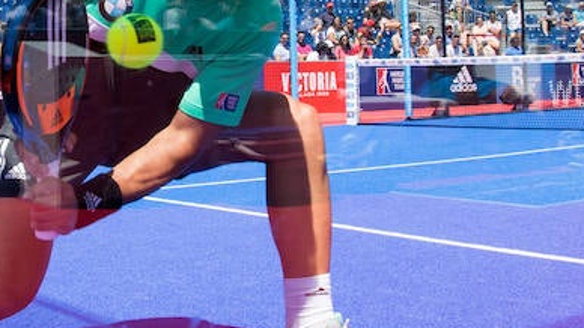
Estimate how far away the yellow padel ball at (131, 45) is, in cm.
143.3
